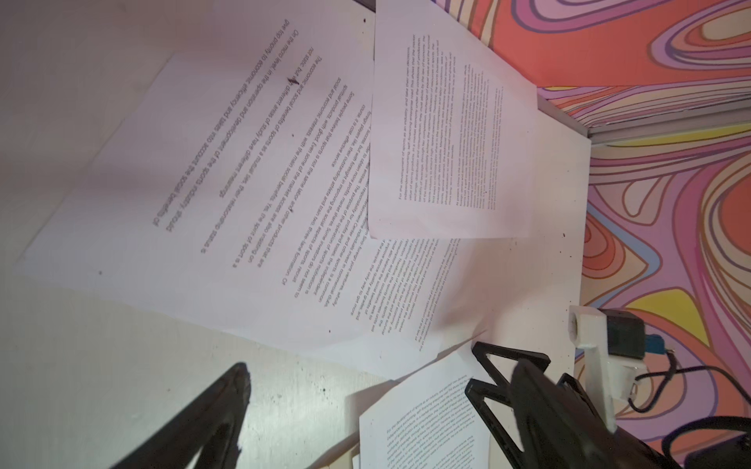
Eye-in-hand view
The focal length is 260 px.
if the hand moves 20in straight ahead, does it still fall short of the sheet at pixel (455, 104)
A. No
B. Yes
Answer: A
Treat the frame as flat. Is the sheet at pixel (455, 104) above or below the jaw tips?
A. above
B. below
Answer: A
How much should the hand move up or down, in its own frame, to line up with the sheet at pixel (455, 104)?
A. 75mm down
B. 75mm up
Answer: B
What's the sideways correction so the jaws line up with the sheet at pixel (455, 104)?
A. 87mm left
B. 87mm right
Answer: B
